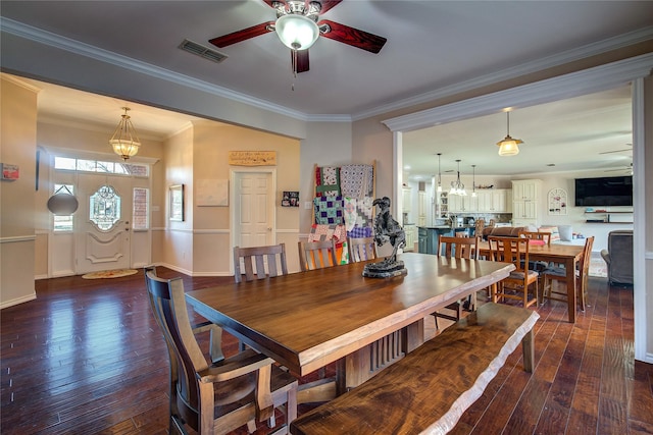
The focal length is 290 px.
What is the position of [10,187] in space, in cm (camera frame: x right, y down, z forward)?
(-395, -37, 365)

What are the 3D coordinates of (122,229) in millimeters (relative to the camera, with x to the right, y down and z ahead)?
(-4218, 254, 6047)

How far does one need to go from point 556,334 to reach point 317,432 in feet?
9.99

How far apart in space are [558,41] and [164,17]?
3.15m

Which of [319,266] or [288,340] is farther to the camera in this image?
[319,266]

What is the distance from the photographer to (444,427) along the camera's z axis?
107 cm

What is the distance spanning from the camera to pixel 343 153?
430 cm

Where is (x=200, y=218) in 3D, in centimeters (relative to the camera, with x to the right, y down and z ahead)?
(-238, 2, 551)

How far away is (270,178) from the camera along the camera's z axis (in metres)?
5.51

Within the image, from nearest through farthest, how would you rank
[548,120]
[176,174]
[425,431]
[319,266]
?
1. [425,431]
2. [319,266]
3. [548,120]
4. [176,174]

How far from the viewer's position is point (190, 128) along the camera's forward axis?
5.61 metres

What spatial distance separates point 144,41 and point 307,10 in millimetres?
1592

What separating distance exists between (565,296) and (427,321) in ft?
7.30

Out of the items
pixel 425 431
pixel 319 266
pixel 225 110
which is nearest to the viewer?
pixel 425 431

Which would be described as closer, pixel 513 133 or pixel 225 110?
pixel 225 110

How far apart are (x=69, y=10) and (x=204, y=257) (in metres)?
4.09

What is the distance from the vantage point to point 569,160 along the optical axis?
24.2 feet

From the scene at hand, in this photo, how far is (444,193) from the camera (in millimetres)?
10102

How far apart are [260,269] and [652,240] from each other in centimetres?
307

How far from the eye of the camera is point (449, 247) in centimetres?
295

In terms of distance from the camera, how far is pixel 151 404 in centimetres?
187

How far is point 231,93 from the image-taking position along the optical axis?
136 inches
